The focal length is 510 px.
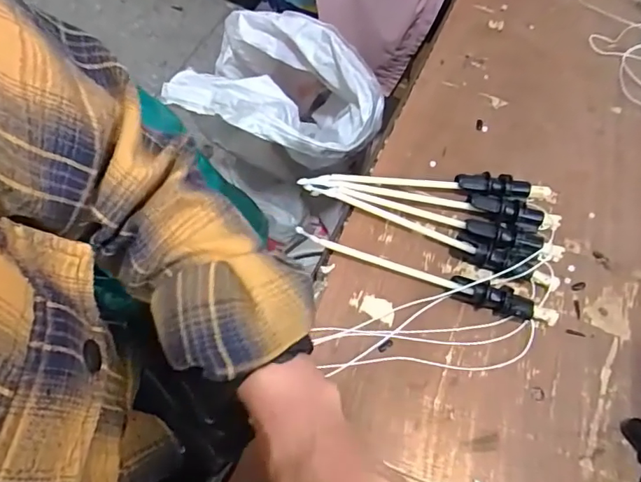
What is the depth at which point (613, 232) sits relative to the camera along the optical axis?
1.536 ft

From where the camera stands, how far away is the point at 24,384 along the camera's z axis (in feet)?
0.626

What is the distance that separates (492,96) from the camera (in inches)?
21.08

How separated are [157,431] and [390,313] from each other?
194 millimetres

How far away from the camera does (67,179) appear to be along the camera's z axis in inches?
9.40

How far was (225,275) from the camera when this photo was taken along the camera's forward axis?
0.273 m

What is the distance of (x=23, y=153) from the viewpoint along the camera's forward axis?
0.689 feet

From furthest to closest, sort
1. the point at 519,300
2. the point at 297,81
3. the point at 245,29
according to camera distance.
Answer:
1. the point at 297,81
2. the point at 245,29
3. the point at 519,300

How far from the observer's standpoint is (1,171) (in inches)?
7.80

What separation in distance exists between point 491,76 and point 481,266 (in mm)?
237

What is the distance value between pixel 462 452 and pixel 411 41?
27.66 inches

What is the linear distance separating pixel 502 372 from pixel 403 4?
2.133 ft

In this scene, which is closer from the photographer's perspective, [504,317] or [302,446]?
[302,446]

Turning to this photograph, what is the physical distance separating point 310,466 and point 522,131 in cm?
40.4

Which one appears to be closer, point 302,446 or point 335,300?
point 302,446

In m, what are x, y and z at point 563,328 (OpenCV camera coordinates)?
(0.200, 0.072, 0.419)

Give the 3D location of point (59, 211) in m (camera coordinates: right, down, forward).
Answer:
(-0.124, -0.014, 0.241)

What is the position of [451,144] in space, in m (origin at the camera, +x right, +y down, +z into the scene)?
(0.128, -0.095, 0.502)

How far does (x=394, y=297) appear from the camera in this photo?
0.420 meters

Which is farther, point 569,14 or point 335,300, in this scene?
point 569,14

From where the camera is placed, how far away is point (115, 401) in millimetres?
304

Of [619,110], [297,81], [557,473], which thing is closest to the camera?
[557,473]

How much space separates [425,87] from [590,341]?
0.293m
